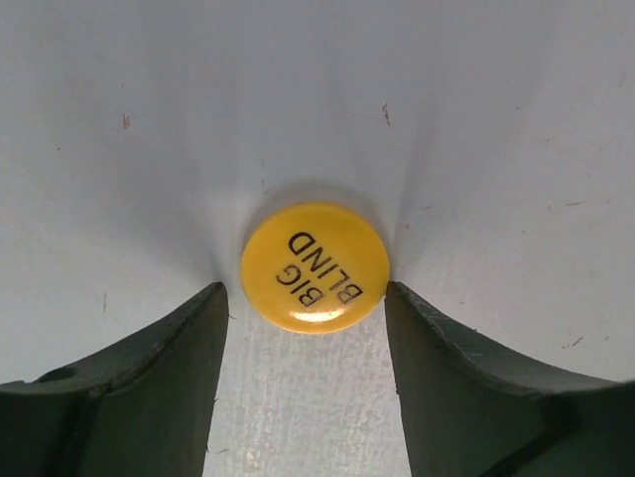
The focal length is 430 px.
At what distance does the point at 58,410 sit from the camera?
0.158ft

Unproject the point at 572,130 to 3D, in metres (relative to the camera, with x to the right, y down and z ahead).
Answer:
(0.076, -0.032, 0.127)

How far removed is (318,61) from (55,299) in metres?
0.122

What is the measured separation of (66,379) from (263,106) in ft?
0.277

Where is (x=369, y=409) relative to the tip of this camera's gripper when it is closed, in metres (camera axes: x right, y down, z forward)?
(0.026, 0.054, 0.031)

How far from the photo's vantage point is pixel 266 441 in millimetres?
188

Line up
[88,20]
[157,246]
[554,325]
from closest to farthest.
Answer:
[88,20]
[157,246]
[554,325]

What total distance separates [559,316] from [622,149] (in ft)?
0.208

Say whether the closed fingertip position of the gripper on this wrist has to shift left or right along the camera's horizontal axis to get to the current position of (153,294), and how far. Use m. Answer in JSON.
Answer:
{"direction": "left", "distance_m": 0.054}

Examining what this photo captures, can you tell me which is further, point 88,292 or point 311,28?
point 88,292

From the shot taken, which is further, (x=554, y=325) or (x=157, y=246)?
(x=554, y=325)

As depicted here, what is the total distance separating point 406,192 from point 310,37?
0.176ft

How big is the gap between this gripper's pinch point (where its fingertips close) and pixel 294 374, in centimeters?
4.1

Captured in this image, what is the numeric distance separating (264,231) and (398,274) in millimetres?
49

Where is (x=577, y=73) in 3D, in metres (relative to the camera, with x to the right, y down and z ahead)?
(0.073, -0.046, 0.120)

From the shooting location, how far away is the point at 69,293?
0.488 ft

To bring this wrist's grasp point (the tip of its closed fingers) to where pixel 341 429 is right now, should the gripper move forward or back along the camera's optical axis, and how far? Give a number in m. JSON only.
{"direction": "forward", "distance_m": 0.037}

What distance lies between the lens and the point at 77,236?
5.45 inches

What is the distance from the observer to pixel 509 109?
0.124 meters

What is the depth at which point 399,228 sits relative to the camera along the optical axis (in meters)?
0.141

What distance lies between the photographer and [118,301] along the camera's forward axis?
15.1 cm

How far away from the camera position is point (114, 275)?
0.478ft

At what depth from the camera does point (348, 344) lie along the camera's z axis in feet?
0.535

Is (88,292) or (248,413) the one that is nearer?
(88,292)

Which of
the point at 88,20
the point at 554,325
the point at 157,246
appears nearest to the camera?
the point at 88,20

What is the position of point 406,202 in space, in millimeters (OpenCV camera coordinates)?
(28, -11, 136)

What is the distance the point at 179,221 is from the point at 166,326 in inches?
1.78
